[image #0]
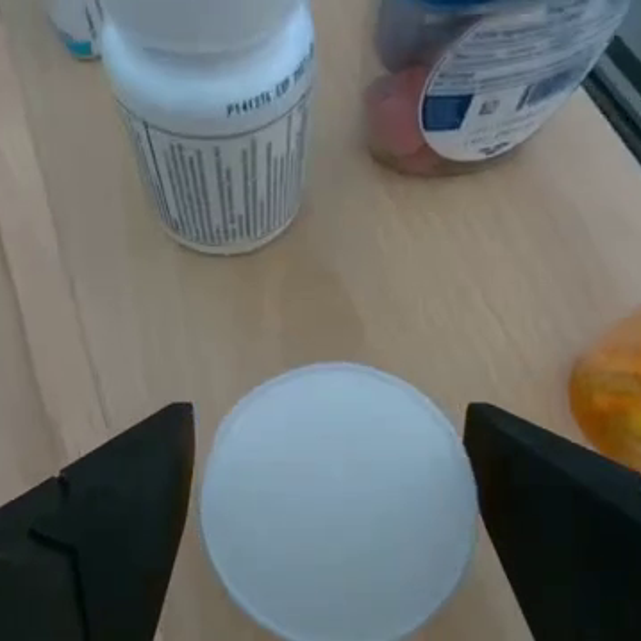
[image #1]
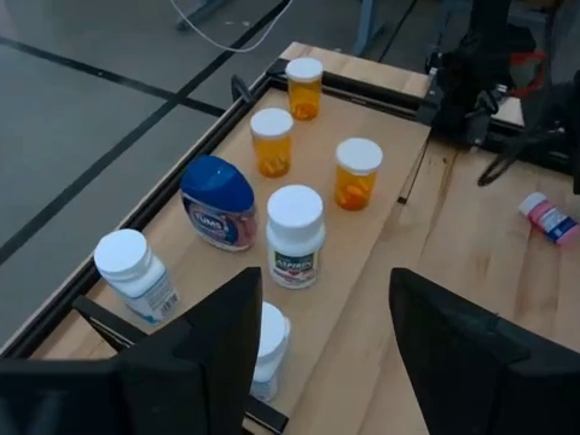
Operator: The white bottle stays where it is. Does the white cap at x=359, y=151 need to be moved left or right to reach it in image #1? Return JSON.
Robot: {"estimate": "left"}
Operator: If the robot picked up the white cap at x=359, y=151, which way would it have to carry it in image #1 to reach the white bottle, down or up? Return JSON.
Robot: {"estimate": "down"}
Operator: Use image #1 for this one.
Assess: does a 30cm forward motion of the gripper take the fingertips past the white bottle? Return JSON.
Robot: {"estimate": true}
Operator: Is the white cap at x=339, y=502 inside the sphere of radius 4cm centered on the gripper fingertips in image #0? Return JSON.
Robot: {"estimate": true}
